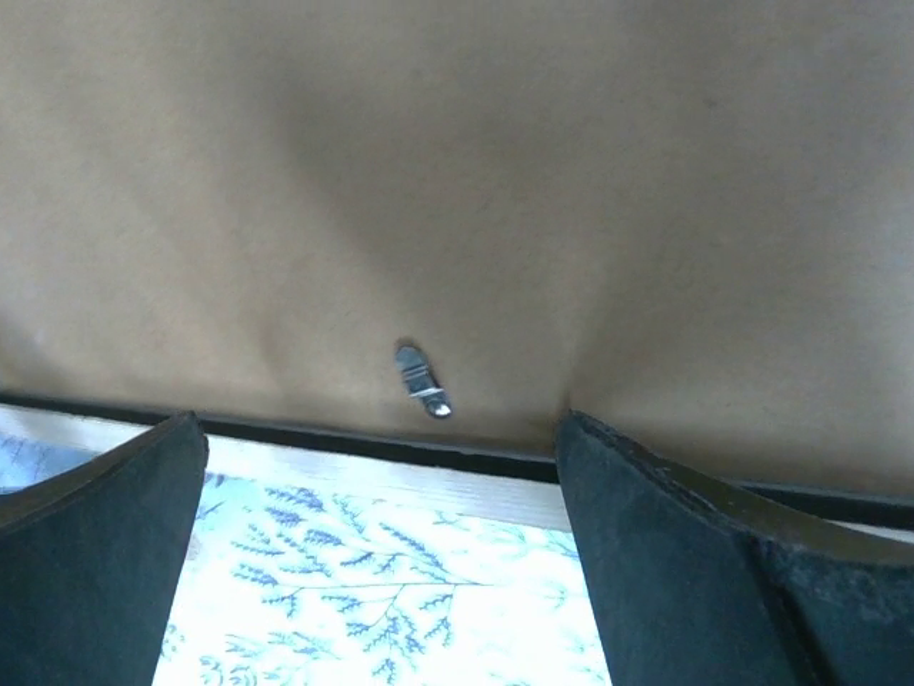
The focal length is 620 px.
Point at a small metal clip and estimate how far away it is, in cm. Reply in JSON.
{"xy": [420, 385], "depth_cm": 16.2}
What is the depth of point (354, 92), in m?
0.14
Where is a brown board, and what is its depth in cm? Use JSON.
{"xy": [636, 196], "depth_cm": 12.1}
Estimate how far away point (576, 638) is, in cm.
19.4
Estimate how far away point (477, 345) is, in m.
0.15
